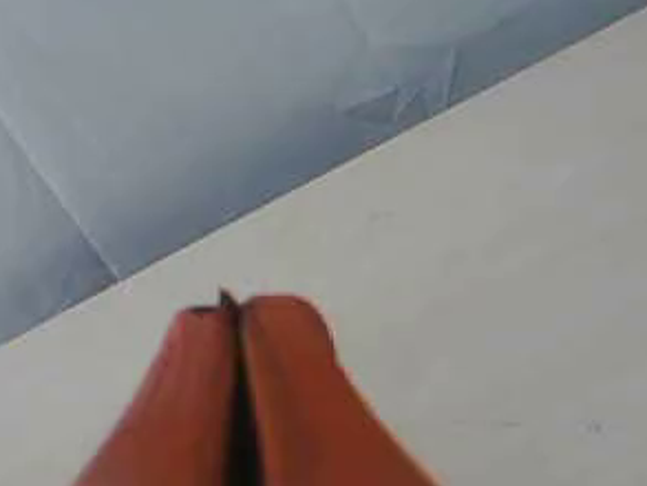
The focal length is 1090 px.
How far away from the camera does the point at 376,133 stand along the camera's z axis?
760 mm

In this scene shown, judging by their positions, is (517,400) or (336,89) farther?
(336,89)

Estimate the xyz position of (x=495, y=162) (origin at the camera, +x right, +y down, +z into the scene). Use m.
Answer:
(0.098, -0.047, 0.633)

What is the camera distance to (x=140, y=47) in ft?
2.323

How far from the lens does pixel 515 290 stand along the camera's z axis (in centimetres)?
52.8

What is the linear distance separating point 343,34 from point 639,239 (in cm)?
27.8

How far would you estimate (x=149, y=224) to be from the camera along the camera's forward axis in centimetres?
78.0

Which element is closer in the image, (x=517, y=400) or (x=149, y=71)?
(x=517, y=400)

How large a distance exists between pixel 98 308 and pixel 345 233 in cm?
18.5

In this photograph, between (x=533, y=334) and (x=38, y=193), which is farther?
(x=38, y=193)

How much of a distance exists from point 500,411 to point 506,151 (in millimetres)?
209

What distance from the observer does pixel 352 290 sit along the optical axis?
23.41 inches

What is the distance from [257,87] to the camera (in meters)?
0.734

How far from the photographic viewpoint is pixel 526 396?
1.536ft

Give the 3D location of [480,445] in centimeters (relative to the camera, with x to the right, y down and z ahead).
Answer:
(6.2, 7.9, 45.7)

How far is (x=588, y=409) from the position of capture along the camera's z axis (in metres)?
0.447

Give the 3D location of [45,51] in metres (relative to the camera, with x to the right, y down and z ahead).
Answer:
(-0.184, -0.125, 0.701)

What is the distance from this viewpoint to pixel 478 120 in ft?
2.239

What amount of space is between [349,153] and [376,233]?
148 millimetres

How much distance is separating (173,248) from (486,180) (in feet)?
0.876

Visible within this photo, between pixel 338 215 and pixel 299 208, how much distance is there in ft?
0.138
